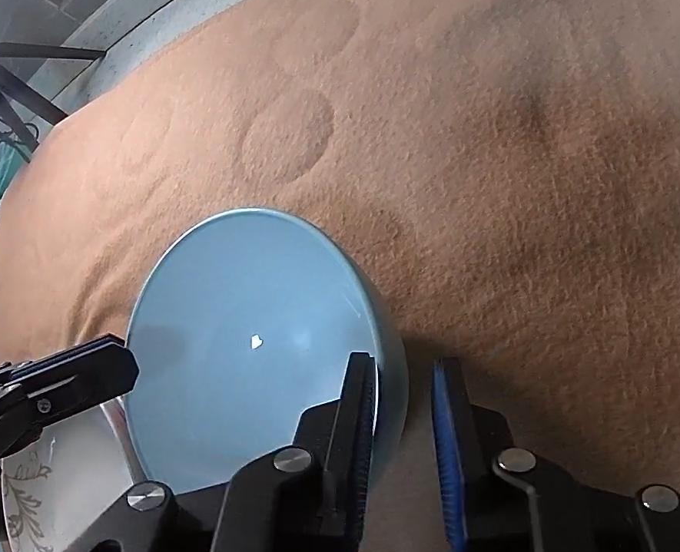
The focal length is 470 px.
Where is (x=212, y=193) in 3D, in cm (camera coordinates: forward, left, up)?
(23.6, 6.6, 4.1)

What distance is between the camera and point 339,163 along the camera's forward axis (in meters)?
0.198

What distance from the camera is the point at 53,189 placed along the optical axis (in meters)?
0.366

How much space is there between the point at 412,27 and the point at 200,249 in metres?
0.132

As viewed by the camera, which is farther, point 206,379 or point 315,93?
point 315,93

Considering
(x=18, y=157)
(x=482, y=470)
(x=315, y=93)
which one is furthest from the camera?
(x=18, y=157)

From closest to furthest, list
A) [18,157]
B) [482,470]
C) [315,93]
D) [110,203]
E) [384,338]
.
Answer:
[482,470], [384,338], [315,93], [110,203], [18,157]

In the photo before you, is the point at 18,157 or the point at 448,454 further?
the point at 18,157

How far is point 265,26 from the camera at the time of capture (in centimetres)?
24.9

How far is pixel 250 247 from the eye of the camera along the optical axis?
15.3cm

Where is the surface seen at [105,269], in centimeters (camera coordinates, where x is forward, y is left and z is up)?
(27.8, 15.1, 0.3)

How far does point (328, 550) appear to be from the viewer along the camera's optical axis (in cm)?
6.3

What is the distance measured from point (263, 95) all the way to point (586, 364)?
19.7 cm

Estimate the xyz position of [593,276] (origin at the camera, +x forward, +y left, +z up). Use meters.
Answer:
(0.140, -0.083, -0.001)

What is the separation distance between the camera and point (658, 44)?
0.420 ft

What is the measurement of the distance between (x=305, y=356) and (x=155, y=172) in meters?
0.175

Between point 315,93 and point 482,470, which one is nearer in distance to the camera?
point 482,470

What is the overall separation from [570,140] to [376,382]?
0.109m

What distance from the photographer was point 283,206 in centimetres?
21.1

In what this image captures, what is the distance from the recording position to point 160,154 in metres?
0.274

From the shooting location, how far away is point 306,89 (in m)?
0.217

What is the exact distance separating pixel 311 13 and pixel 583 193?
0.174 m

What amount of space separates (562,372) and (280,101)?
17.8 cm
